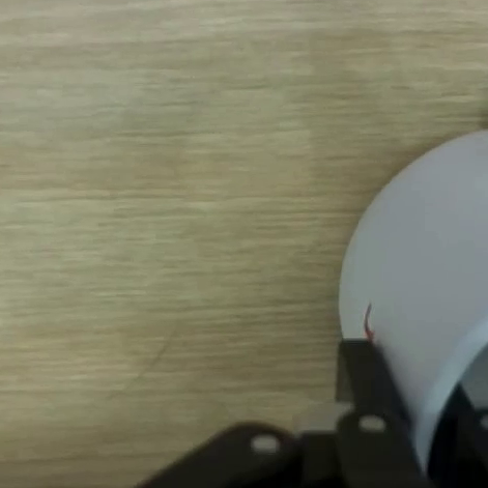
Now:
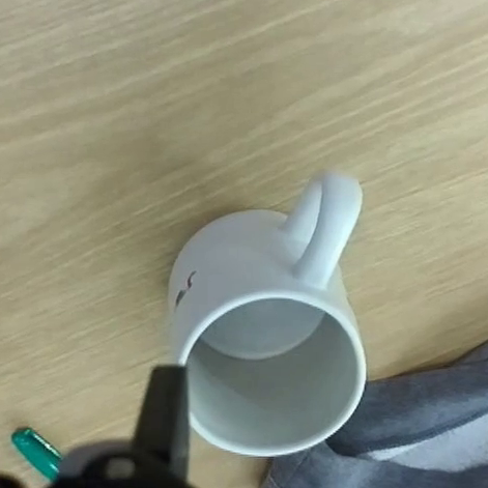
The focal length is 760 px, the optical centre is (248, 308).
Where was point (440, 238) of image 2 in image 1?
[18, 294]
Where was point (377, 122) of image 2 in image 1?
out of view
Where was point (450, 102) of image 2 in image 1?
[76, 40]
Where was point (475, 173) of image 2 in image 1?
[101, 195]
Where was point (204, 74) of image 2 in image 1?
out of view
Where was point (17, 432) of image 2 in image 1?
out of view
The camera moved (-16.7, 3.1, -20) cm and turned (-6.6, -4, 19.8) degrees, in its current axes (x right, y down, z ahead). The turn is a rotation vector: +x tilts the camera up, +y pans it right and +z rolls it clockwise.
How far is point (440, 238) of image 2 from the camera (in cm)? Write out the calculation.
In image 1: (18, 294)
Lens distortion: small
Corrected for the turn = (18, 294) rotated by (6.6, 4, -19.8) degrees = (67, 278)
Parallax in x = 67 - 440 = -373 px
Pixels from centre = 67 - 248 = -181 px
Depth = (focal length * move right - pixels from centre * move ahead) / parallax = (760 * (-16.7) - (-181) * (-20)) / (-373) = (-12692 - 3620) / (-373) = -16312 / (-373) = 43.7 cm
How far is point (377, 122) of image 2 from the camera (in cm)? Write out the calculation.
In image 1: out of view, so can't triangulate
Estimated depth ~ 40.7 cm
